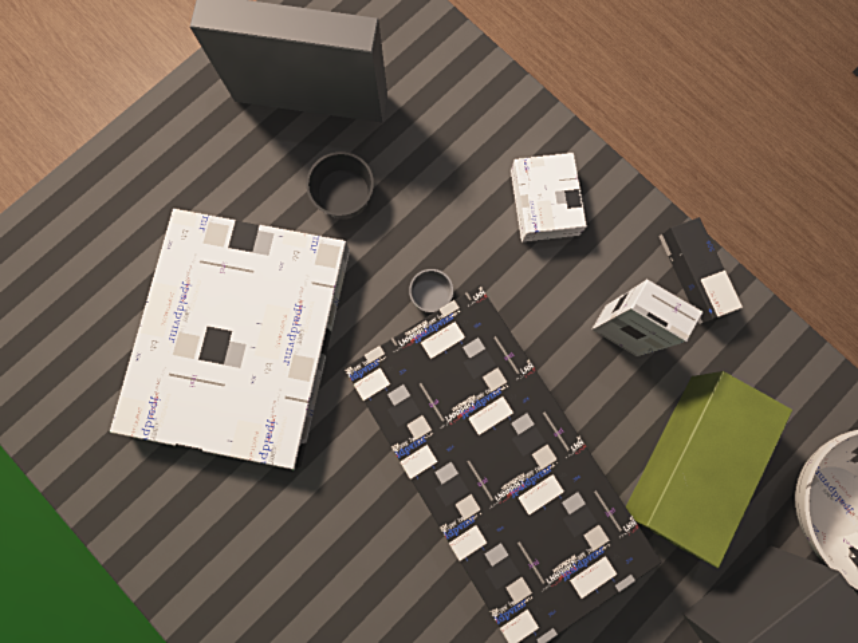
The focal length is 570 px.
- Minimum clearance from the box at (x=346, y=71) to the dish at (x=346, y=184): 4 centimeters
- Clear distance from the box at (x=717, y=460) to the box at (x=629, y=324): 5 centimeters
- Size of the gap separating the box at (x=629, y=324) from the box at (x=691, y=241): 4 centimeters
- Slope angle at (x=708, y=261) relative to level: 0 degrees
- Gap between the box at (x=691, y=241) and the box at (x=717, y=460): 5 centimeters
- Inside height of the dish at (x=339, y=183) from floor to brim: 2 centimeters
